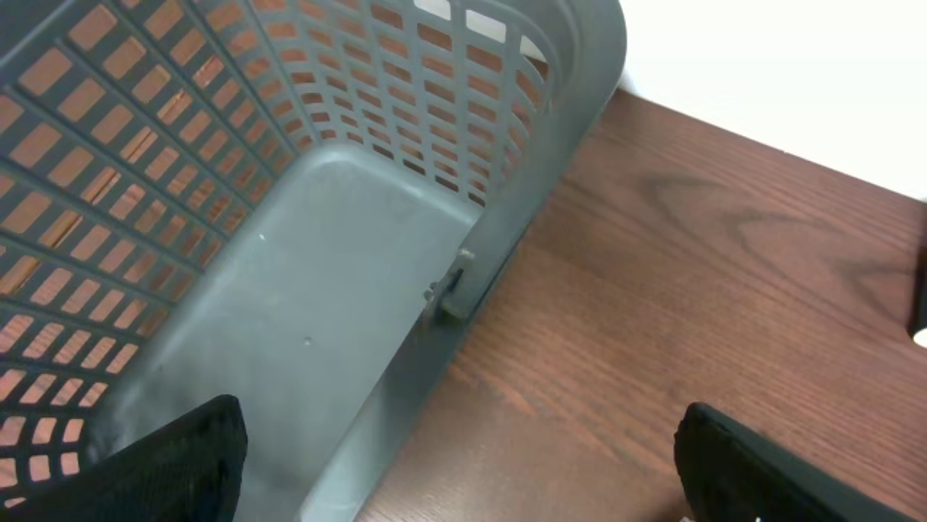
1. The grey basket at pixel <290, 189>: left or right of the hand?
I'm going with left.
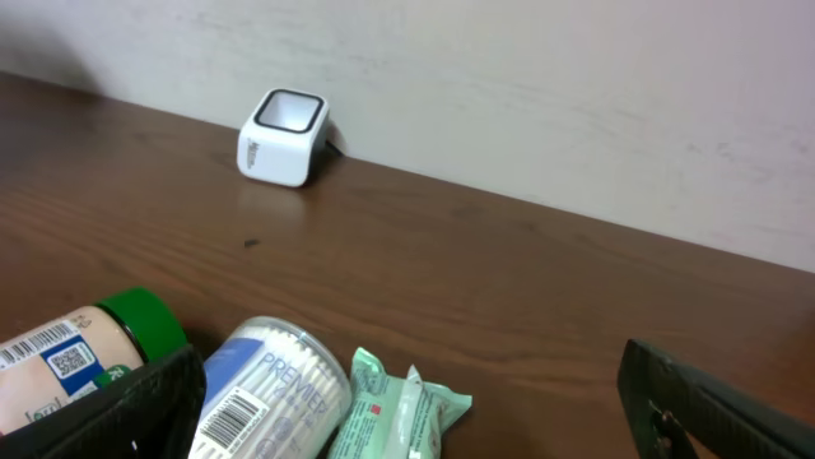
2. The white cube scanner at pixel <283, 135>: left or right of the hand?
I'm going with left.
